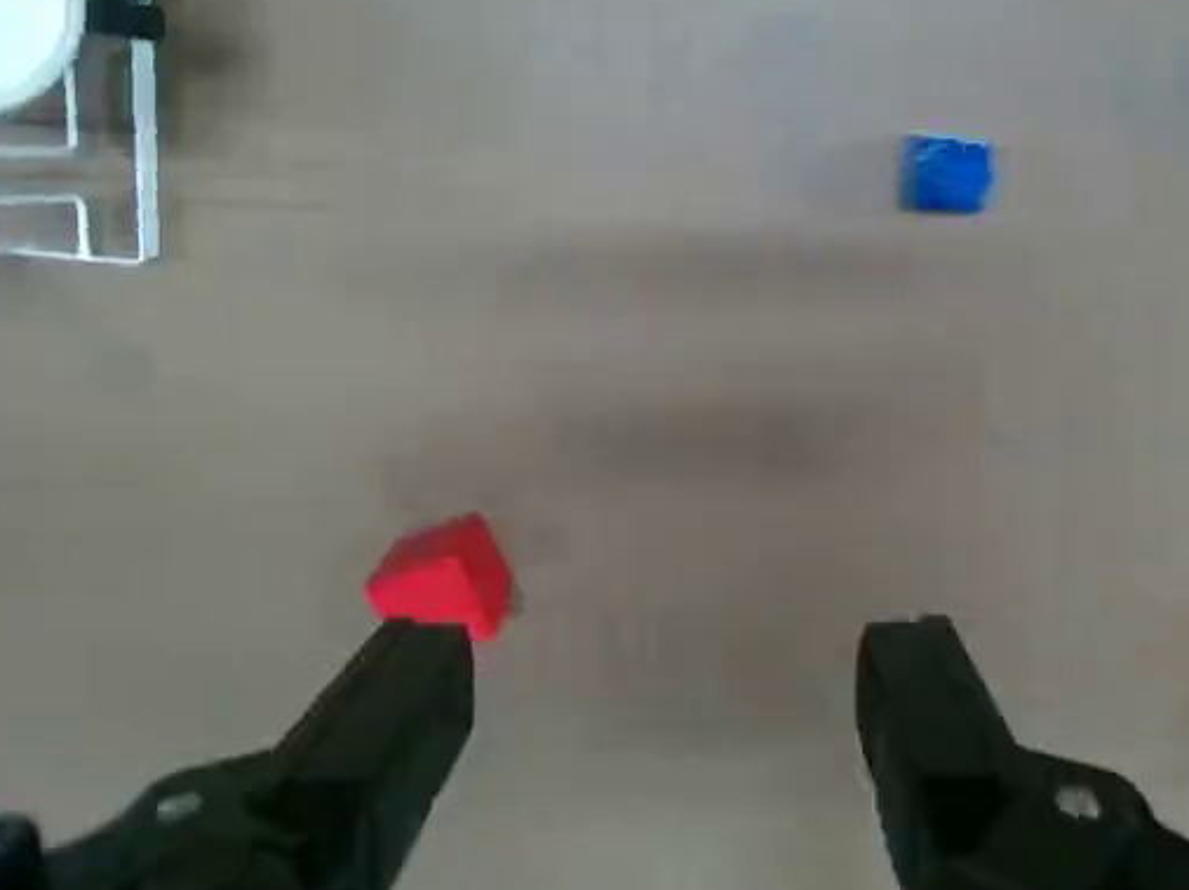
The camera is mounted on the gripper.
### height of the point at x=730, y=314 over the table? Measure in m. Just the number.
0.000

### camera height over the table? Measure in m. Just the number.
0.441

